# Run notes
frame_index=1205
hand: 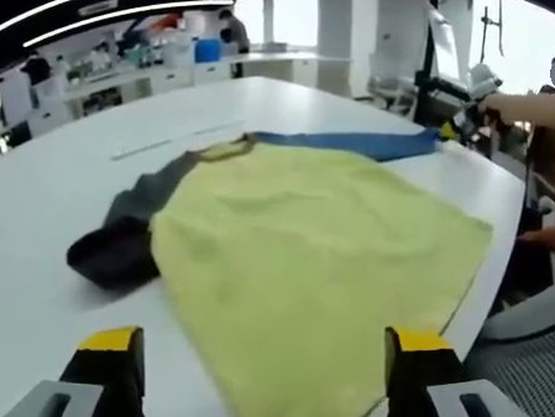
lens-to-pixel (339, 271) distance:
23 cm
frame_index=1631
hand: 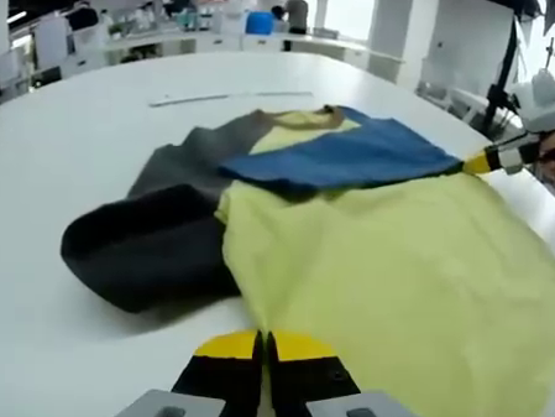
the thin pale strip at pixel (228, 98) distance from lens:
39 cm
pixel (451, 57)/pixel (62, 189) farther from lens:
pixel (451, 57)
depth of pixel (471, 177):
28 cm
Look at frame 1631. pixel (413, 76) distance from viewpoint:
326 cm
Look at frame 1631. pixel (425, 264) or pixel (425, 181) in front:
pixel (425, 264)
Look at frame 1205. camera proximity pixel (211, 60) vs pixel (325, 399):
pixel (325, 399)
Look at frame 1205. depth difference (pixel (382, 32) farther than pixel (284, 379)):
341 cm
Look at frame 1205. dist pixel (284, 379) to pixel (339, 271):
11 cm
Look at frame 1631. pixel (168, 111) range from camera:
34 cm
